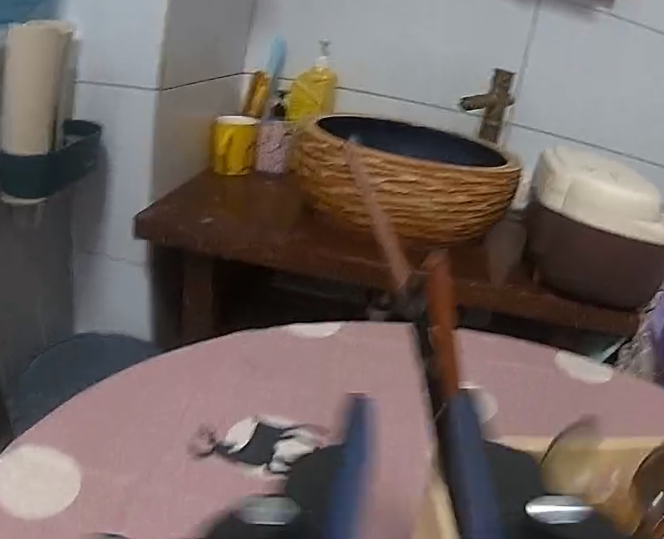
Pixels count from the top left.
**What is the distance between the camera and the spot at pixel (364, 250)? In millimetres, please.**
Around 799 millimetres.

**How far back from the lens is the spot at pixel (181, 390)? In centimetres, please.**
About 45.5 centimetres.

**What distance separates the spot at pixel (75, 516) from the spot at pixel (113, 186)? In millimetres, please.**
It comes to 649 millimetres.

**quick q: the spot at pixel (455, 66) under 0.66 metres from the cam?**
No.

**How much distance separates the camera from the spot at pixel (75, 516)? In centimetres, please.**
Looks like 31.4 centimetres.

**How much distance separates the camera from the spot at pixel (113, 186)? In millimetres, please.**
It's 857 millimetres away.

